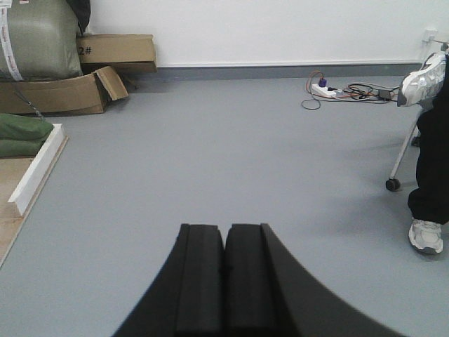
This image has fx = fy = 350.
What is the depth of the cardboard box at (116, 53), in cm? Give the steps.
Real size: about 25.1 cm
Endpoints: (116, 34), (116, 70)
Apparent size = 70 - 34 = 36 px
Distance = focal length * real size / apparent size = 350 * 25.1 / 36 = 244.0 cm
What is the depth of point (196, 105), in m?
2.37
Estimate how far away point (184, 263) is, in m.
0.10
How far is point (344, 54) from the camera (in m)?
2.77
